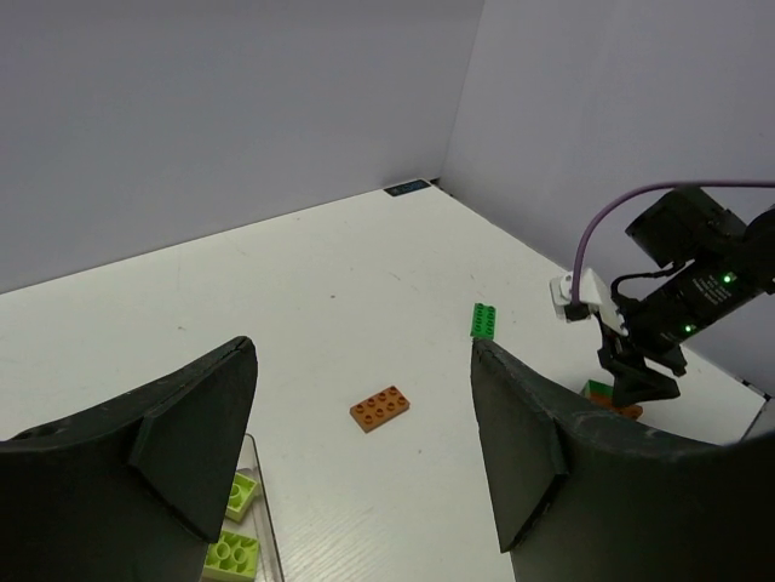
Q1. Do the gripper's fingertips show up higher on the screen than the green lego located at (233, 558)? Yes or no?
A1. Yes

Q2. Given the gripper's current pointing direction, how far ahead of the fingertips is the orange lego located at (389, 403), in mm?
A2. About 168 mm

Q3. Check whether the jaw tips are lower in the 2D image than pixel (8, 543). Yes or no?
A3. No

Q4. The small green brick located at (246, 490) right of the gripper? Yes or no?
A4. No

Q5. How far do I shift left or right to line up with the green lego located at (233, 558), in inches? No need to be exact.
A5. 5 in to the left

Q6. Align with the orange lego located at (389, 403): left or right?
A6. Right

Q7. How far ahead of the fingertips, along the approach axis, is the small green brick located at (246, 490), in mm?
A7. About 56 mm

